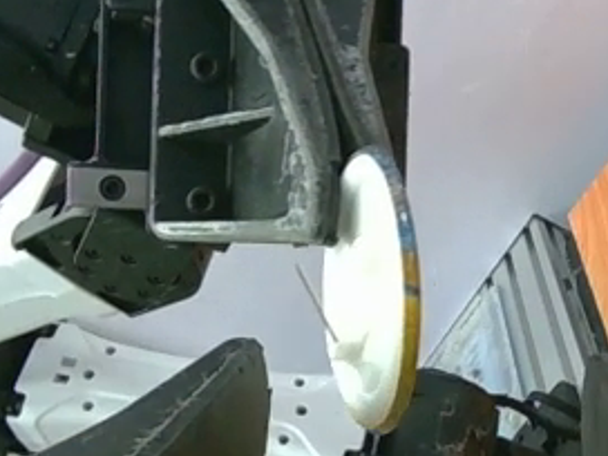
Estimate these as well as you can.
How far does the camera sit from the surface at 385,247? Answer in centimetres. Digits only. 13.7
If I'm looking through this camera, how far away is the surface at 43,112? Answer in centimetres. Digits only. 32.4
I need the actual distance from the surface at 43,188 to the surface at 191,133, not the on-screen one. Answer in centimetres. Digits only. 19.8
